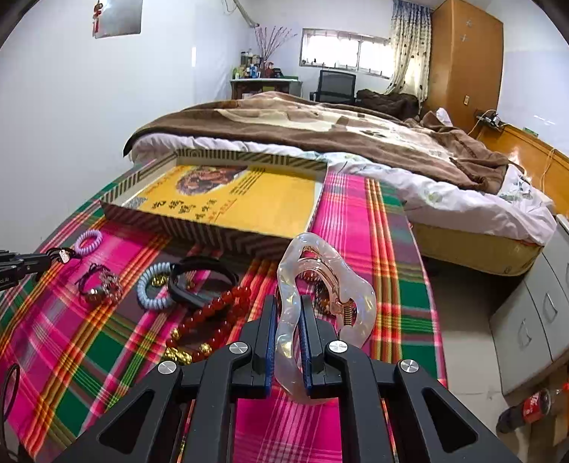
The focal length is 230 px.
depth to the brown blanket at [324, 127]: 98 cm
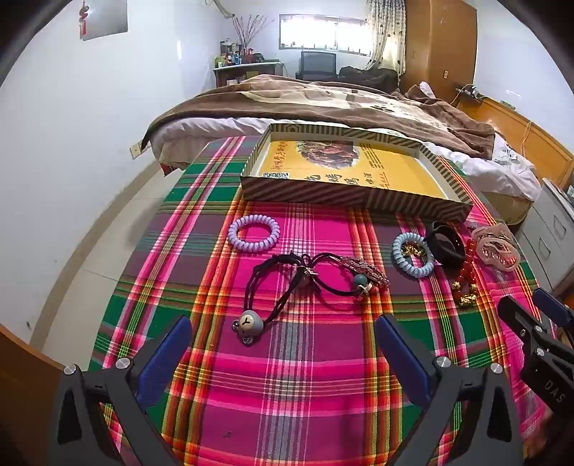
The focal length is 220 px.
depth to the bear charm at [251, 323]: 15 cm
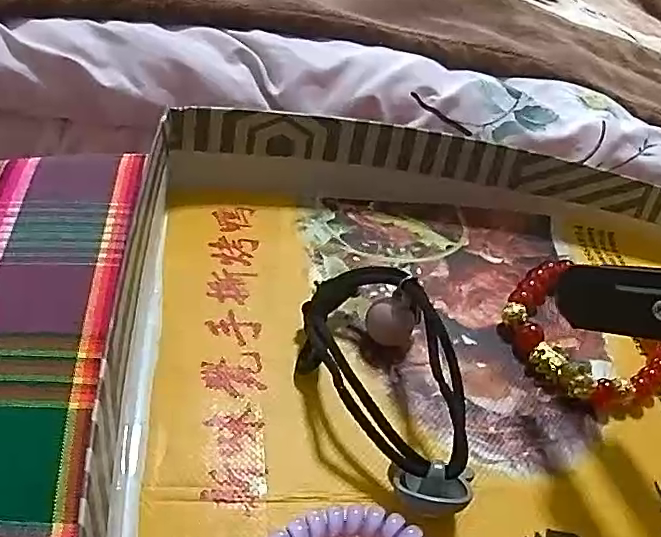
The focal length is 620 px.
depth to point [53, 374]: 17 cm
